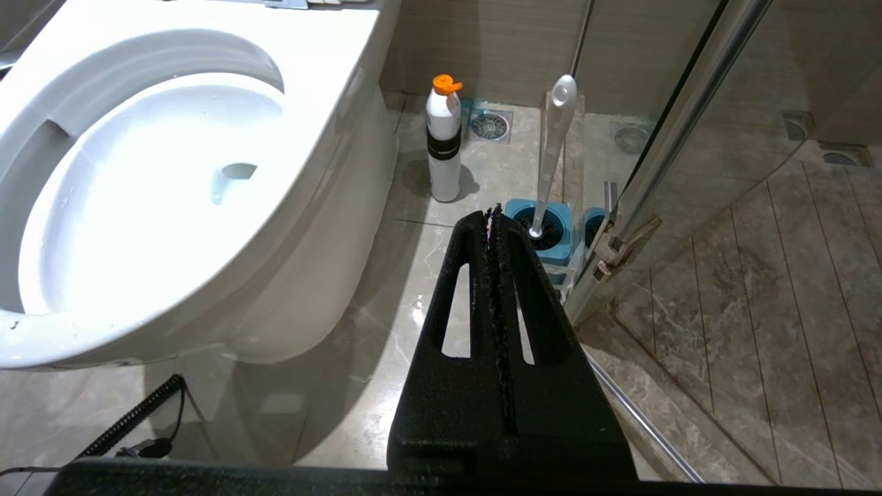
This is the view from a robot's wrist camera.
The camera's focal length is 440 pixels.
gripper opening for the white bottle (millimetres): 57
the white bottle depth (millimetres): 703
